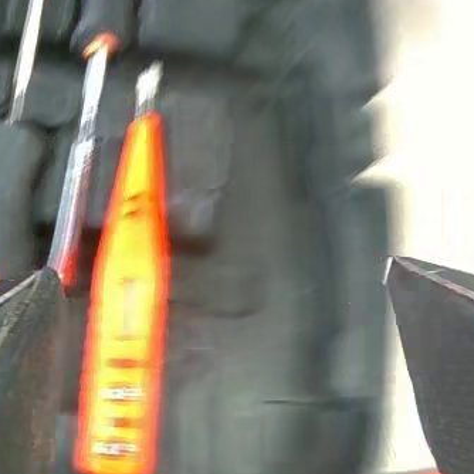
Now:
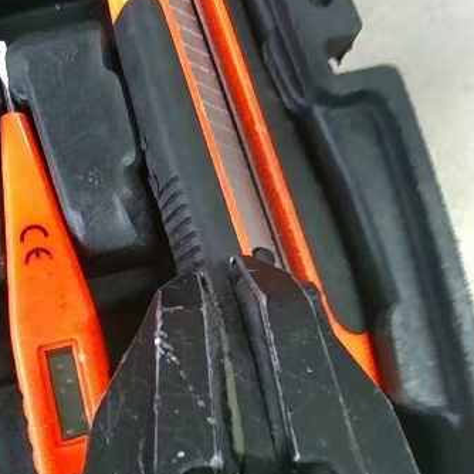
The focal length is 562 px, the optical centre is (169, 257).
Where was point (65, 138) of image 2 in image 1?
[177, 158]
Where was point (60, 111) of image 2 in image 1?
[179, 141]
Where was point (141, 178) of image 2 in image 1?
[215, 199]
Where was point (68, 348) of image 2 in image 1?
[138, 283]
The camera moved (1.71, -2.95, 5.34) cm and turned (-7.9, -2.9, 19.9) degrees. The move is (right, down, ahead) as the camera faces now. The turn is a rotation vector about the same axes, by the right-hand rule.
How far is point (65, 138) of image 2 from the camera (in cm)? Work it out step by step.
In image 1: (177, 158)
Lens distortion: small
With the camera's turn undone = (177, 158) rotated by (7.9, 2.9, -19.9) degrees = (157, 75)
Disparity in x = 157 − 65 = 92 px
Pixels from centre = 157 − 169 = -12 px
Depth = (focal length × move right − pixels from centre × move ahead) / disparity = (562 × 1.71 − (-12) × 5.34) / 92 = (961.02 − (-64.08)) / 92 = 1025.1 / 92 = 11.1 cm
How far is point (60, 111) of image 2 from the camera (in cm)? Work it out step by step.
In image 1: (179, 141)
Lens distortion: small
With the camera's turn undone = (179, 141) rotated by (7.9, 2.9, -19.9) degrees = (153, 58)
Disparity in x = 153 − 60 = 93 px
Pixels from centre = 153 − 169 = -16 px
Depth = (focal length × move right − pixels from centre × move ahead) / disparity = (562 × 1.71 − (-16) × 5.34) / 93 = (961.02 − (-85.44)) / 93 = 1046.46 / 93 = 11.3 cm
